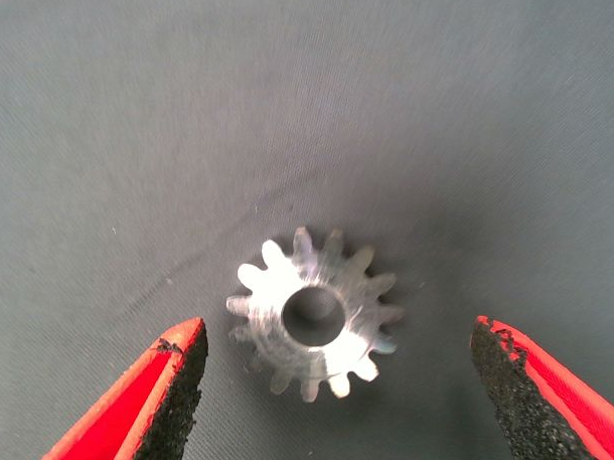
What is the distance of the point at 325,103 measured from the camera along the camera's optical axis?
0.358ft

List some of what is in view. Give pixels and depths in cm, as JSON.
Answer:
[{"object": "smaller gear", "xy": [313, 315], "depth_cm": 10.7}]

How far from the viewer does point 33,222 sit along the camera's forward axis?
115 millimetres

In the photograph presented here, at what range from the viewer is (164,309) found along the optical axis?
11.4 centimetres

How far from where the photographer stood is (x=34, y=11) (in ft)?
0.370

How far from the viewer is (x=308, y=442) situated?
114 millimetres

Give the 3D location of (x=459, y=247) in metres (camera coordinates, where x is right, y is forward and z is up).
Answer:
(0.043, 0.108, -0.005)

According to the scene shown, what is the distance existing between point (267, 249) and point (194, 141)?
0.044m

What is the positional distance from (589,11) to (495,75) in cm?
3.0

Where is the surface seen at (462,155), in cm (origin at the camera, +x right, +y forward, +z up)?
(4.3, 10.7, 2.1)

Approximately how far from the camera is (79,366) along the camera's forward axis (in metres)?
0.116

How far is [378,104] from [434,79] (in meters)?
0.017

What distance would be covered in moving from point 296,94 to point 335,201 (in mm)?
33

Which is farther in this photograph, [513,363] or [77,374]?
[77,374]

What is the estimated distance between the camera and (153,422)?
0.201ft

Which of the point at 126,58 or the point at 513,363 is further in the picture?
the point at 126,58

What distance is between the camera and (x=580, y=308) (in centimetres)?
10.7
